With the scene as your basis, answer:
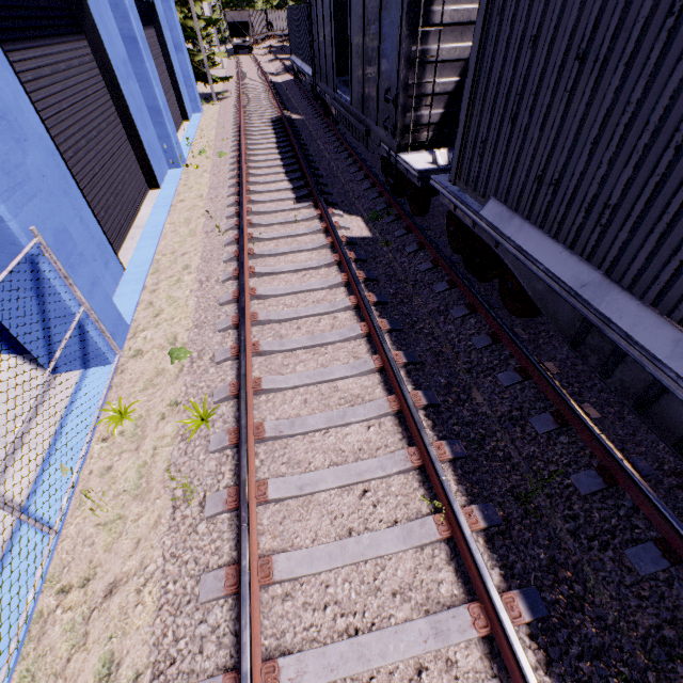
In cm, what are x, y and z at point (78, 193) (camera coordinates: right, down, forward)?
(-481, -270, 624)

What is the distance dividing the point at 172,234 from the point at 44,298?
486 cm

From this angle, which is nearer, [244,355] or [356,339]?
[244,355]

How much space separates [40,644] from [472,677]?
3.79 meters

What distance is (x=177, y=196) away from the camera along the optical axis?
35.0 ft

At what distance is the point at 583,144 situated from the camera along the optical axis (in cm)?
366

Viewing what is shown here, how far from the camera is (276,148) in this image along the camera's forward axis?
538 inches

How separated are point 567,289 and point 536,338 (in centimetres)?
170

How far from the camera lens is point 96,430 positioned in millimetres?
4672

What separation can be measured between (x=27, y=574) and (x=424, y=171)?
814 cm

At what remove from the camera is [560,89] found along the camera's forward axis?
3.80m

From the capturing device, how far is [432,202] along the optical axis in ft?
30.7

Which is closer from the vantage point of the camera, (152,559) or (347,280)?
(152,559)

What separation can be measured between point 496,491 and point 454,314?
10.1ft

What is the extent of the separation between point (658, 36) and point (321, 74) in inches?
565

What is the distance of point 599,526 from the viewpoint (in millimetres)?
3541

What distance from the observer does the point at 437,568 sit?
10.8 ft

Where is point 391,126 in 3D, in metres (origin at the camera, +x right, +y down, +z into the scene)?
(1.08, -4.66, 7.40)

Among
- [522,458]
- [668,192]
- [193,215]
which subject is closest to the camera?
[668,192]

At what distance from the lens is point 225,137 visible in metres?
15.4

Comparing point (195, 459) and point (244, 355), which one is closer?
point (195, 459)

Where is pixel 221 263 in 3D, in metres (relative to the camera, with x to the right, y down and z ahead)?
(-2.65, -1.73, 7.53)

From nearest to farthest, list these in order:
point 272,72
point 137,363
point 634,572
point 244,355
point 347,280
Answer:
point 634,572, point 244,355, point 137,363, point 347,280, point 272,72
